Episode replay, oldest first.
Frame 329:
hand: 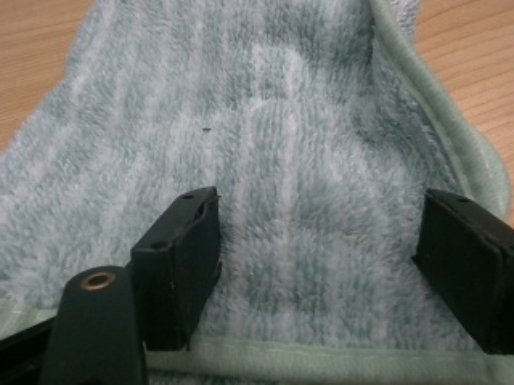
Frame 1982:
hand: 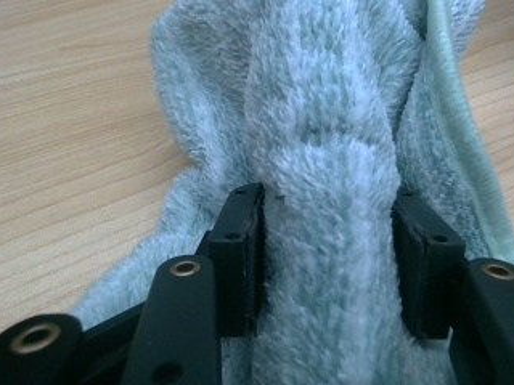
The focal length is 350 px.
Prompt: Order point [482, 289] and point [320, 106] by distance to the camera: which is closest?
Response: point [482, 289]

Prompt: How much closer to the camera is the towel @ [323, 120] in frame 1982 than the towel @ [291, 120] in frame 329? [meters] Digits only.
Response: 0.030

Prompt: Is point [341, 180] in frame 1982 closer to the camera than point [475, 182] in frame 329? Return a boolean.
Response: True

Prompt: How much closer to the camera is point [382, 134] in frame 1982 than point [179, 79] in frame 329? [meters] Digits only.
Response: 0.050

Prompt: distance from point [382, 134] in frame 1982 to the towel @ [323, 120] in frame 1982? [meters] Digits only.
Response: 0.015

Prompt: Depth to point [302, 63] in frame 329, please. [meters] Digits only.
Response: 0.122

